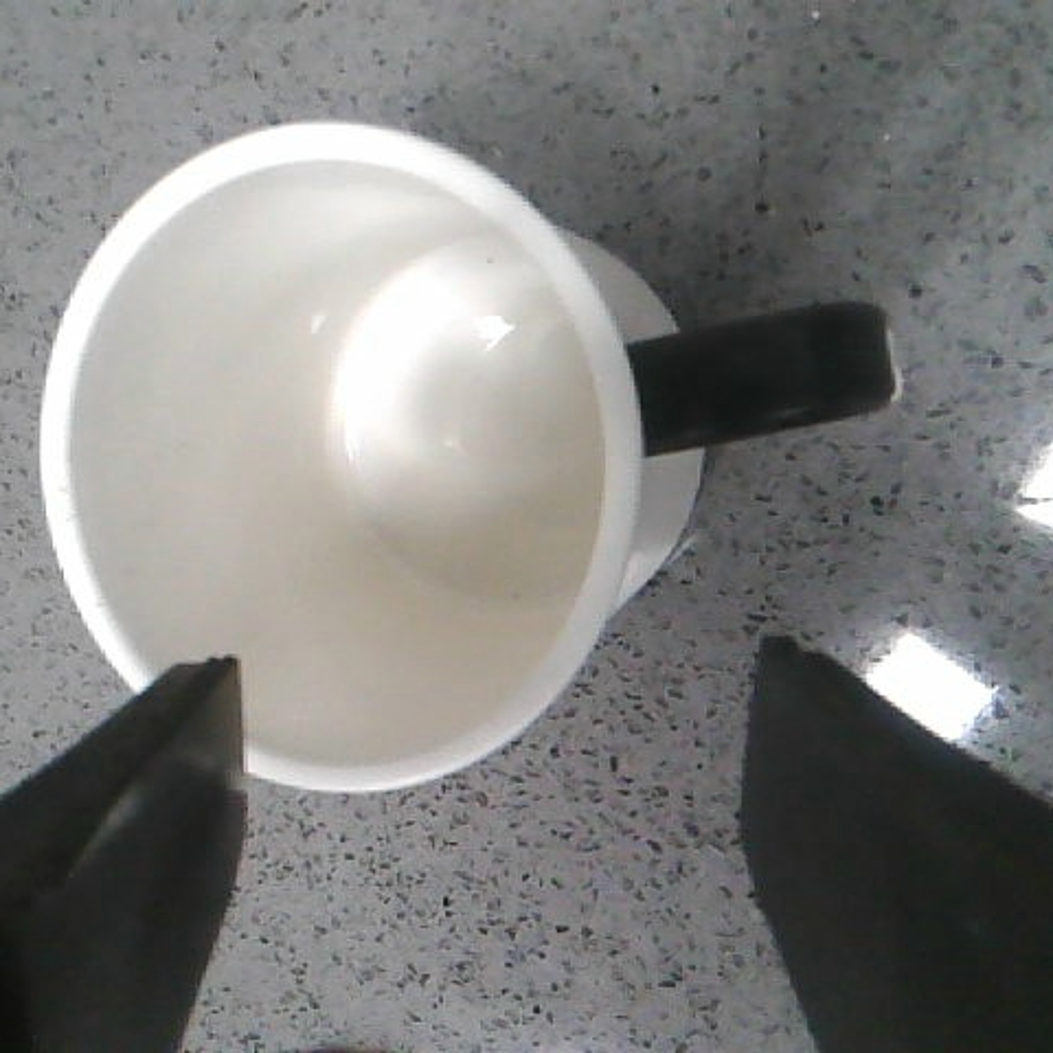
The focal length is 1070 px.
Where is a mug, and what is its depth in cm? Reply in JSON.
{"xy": [371, 433], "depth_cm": 23.8}
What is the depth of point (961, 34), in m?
0.196
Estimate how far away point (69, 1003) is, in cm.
7.5
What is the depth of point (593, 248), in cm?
22.2
